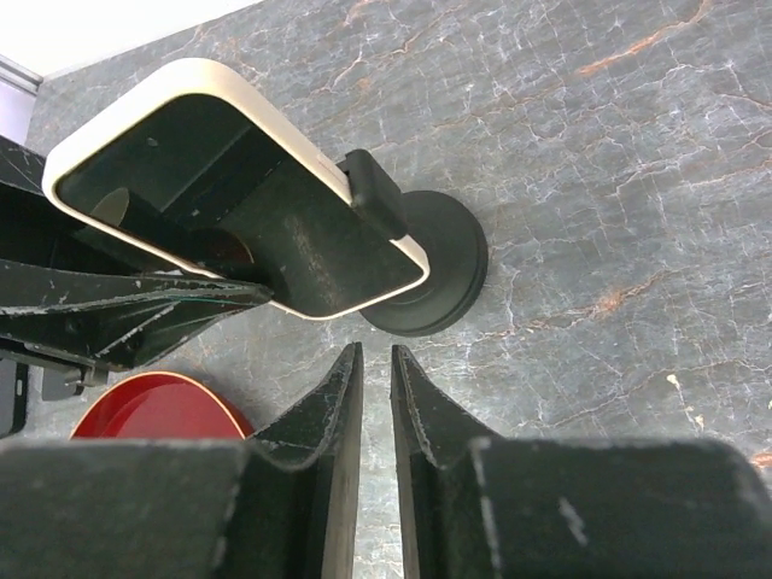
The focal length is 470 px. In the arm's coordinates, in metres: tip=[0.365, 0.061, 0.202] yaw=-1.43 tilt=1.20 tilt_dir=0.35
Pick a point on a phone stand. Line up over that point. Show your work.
Phone stand: at (427, 216)
Going straight down, the gripper lands at: (513, 392)
Offset right in the image ~ -0.049 m
Offset up in the image ~ 0.128 m
Image right, in the arm's axes = (cos(yaw), sin(yaw)) = (cos(-1.43), sin(-1.43)) = (0.140, -0.990)
Image up, in the arm's axes = (-sin(yaw), cos(yaw)) = (0.990, 0.140)
Move = offset right * image right + offset up * image up = -0.049 * (0.140, -0.990) + 0.128 * (0.990, 0.140) = (0.120, 0.066) m
Goal = tip + move = (0.365, 0.061) + (0.120, 0.066) = (0.485, 0.127) m
Length of the move = sqrt(0.120**2 + 0.066**2) = 0.137 m
Lined up already (within 0.02 m)? 0.137 >= 0.02, so no
